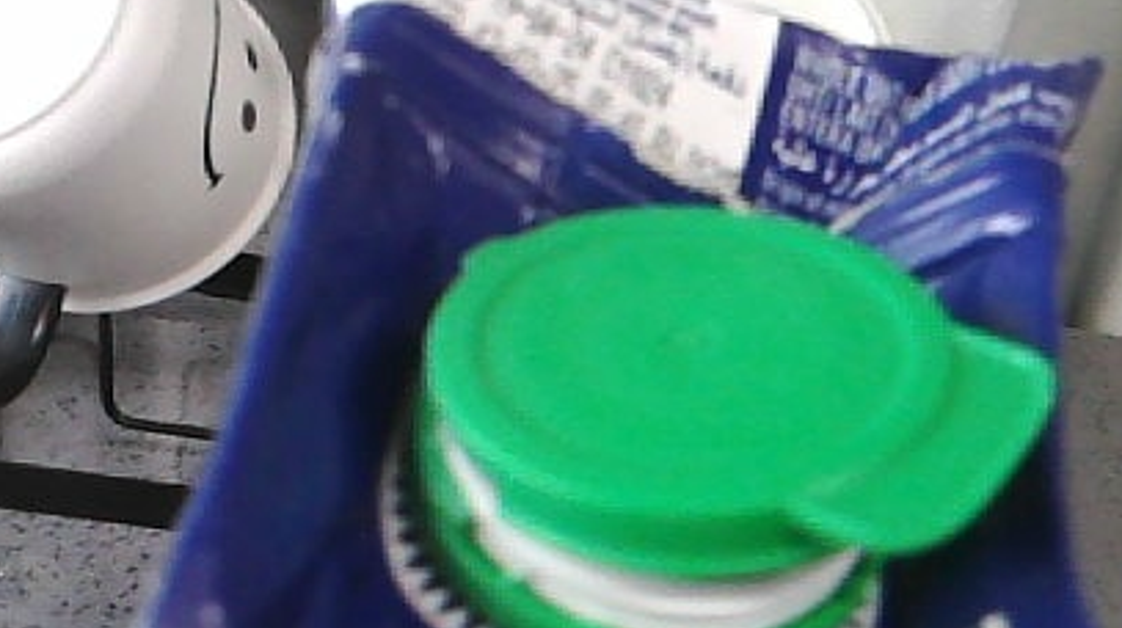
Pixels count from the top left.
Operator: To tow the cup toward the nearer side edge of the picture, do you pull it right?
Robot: no
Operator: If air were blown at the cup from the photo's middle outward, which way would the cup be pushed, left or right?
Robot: left
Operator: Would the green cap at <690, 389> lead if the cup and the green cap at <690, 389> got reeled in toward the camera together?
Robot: yes
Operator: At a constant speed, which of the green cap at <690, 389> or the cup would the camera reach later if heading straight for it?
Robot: the cup
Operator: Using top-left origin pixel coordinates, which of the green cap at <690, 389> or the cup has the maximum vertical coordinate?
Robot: the green cap
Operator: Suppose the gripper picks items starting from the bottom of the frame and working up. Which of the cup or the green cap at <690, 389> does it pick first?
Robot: the green cap
